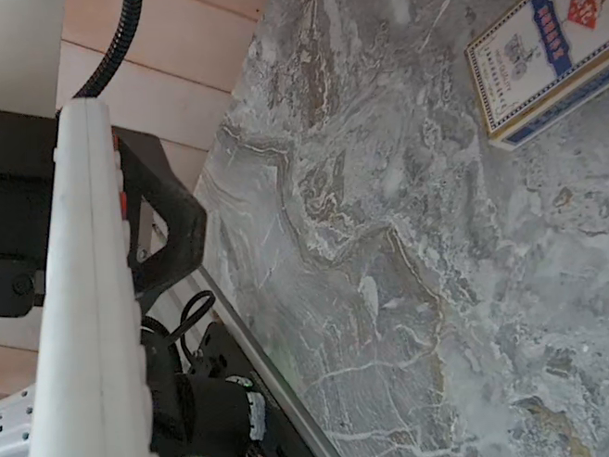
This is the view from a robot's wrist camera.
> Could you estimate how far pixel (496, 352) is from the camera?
0.361 meters
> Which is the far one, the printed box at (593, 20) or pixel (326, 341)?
pixel (326, 341)
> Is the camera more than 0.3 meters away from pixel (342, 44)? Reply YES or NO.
YES
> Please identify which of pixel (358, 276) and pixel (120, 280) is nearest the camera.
pixel (120, 280)
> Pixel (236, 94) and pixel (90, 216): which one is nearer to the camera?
pixel (90, 216)
